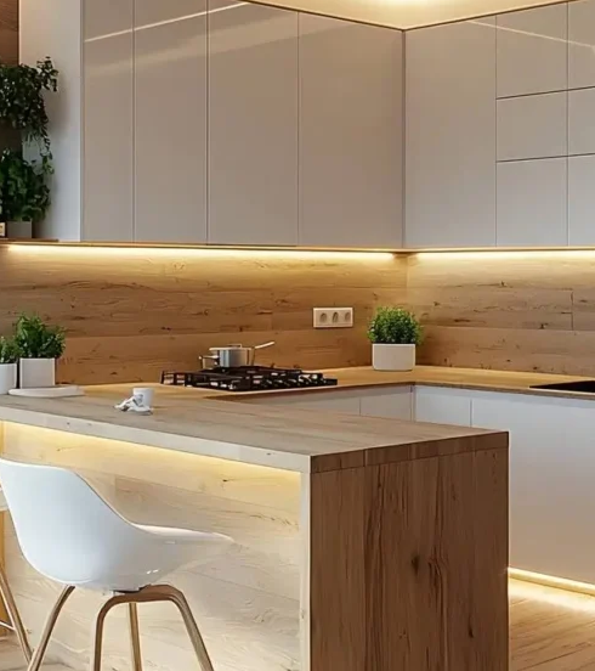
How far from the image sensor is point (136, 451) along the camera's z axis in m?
4.00

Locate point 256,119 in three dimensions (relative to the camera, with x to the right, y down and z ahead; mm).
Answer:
(-163, -867, 5183)

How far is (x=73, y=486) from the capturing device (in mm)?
2952

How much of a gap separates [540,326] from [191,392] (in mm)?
1756

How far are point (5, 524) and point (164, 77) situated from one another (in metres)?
1.74

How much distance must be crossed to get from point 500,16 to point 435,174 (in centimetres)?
75

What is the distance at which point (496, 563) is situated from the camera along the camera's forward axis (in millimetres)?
3622

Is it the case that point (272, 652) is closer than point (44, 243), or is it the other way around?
point (272, 652)

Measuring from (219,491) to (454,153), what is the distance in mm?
2521

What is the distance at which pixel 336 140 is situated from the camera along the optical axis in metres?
5.56

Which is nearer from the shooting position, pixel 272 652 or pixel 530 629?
pixel 272 652

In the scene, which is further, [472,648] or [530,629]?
[530,629]

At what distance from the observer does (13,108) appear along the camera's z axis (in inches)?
177

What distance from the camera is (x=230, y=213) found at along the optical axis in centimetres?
511

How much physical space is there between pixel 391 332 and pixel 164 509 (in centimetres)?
220

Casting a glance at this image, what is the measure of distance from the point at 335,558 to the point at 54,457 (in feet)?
4.79

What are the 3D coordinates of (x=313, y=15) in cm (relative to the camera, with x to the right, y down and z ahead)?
(7, -135, 540)

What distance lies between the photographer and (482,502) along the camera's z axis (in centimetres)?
356

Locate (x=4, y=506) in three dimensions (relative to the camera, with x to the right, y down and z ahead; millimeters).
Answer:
(-833, 484, 3717)

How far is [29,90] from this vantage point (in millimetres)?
4567

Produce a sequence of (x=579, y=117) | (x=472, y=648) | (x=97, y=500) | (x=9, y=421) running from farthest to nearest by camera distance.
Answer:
1. (x=579, y=117)
2. (x=9, y=421)
3. (x=472, y=648)
4. (x=97, y=500)

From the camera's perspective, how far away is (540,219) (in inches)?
209

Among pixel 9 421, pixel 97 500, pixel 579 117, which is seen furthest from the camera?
pixel 579 117
